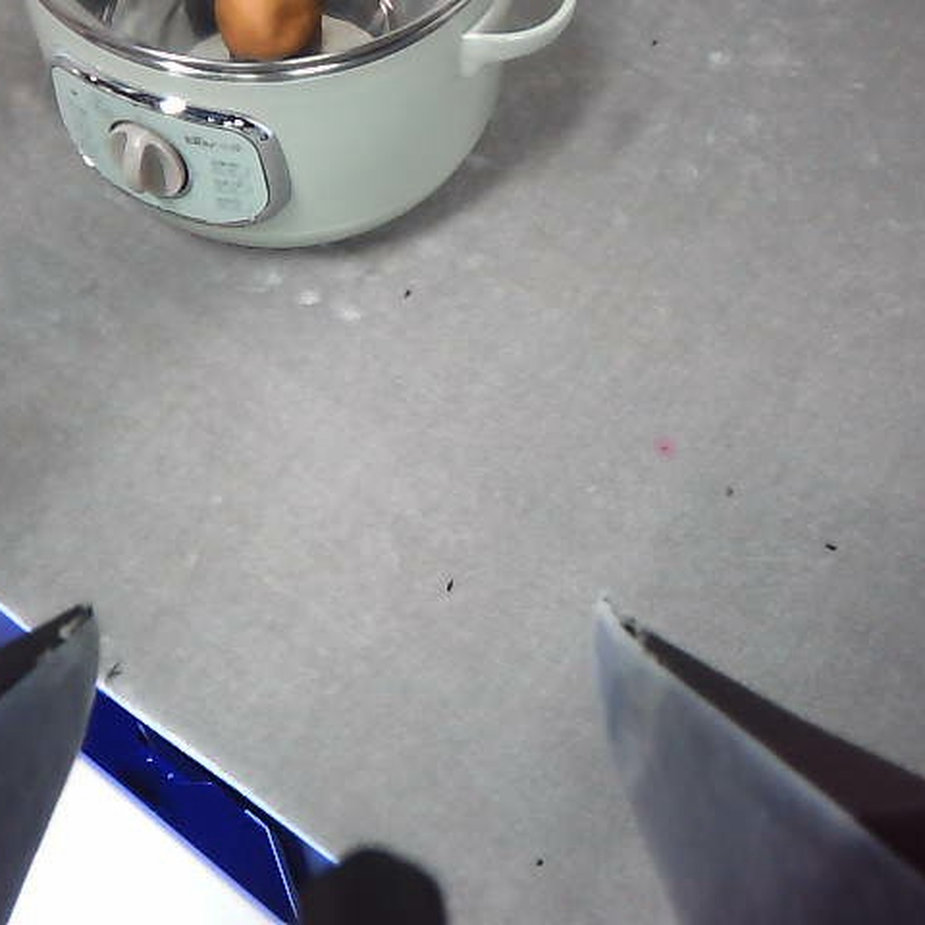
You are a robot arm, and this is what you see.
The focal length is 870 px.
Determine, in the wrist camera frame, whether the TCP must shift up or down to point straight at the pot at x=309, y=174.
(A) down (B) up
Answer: (B) up
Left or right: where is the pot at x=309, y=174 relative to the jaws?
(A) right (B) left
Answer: (B) left
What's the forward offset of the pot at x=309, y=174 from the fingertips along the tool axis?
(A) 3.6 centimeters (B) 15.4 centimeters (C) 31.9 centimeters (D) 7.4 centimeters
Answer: (C) 31.9 centimeters
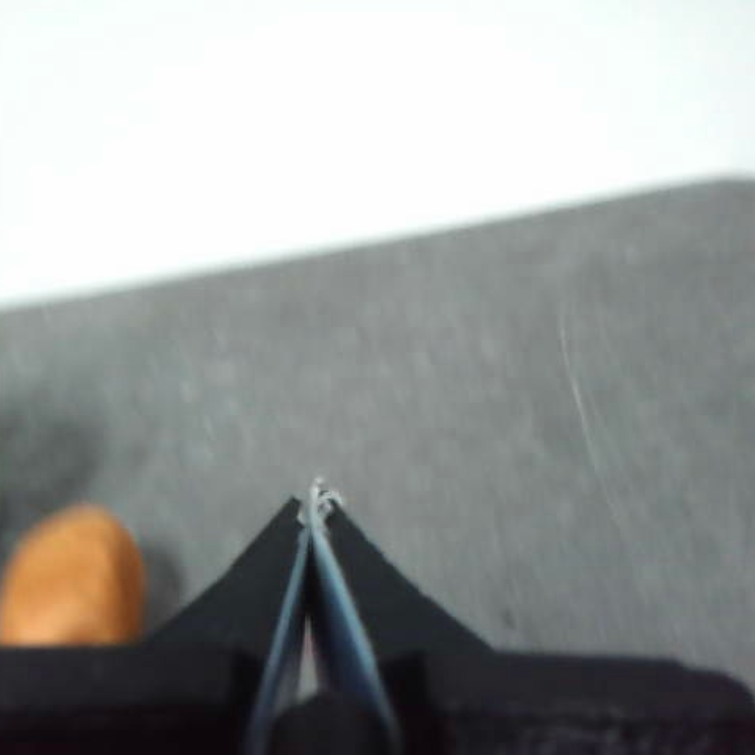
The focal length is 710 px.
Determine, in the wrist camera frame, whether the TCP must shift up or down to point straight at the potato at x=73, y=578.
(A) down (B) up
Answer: (A) down
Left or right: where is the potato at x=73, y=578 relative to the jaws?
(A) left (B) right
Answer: (A) left
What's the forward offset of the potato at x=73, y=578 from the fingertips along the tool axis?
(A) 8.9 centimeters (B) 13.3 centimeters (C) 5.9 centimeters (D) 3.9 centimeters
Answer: (B) 13.3 centimeters
